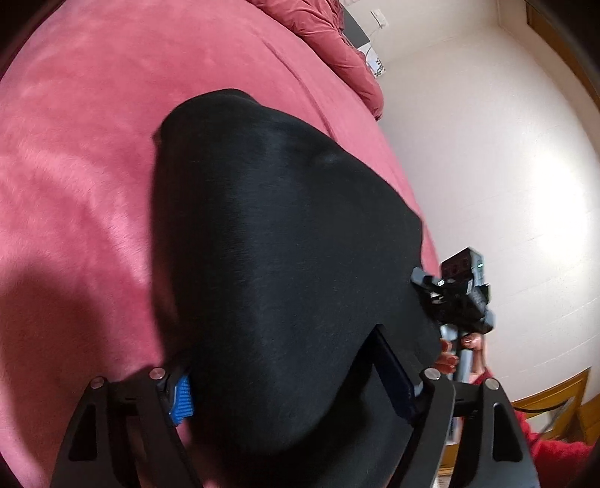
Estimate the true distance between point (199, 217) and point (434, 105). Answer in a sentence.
The Euclidean distance from point (199, 217) to point (434, 105) measures 240.1 centimetres.
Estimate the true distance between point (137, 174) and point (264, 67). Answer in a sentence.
The Euclidean distance from point (137, 174) to point (264, 67) measures 37.5 centimetres.
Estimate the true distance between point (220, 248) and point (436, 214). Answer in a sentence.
The Euclidean distance from point (220, 248) to point (436, 214) measures 202.6 centimetres.
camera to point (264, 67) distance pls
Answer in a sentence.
Point (264, 67) appears at a camera distance of 31.9 centimetres.
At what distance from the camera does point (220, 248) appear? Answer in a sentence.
In camera coordinates, point (220, 248) has a depth of 10.2 centimetres.
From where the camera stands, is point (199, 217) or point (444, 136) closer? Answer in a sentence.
Of point (444, 136) and point (199, 217), the one nearer the lens is point (199, 217).
